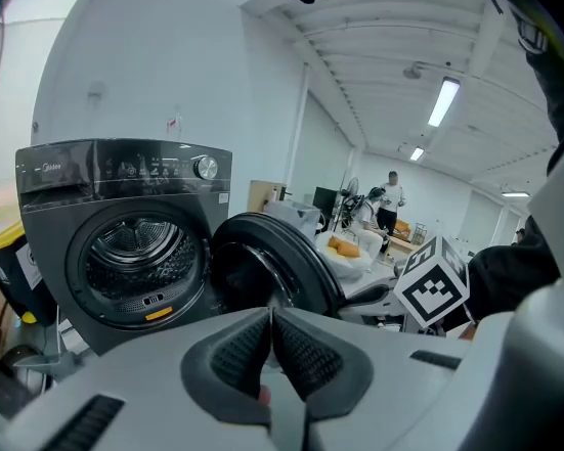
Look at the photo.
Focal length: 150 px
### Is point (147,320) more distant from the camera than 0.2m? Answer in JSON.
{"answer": true}

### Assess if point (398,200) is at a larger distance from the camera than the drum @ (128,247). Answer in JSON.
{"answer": true}

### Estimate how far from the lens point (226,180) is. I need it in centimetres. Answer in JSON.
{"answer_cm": 49.6}

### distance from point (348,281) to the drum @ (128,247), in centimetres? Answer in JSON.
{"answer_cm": 230.1}

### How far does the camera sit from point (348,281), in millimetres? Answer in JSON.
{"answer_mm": 1995}

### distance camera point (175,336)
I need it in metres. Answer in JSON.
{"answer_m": 0.057}

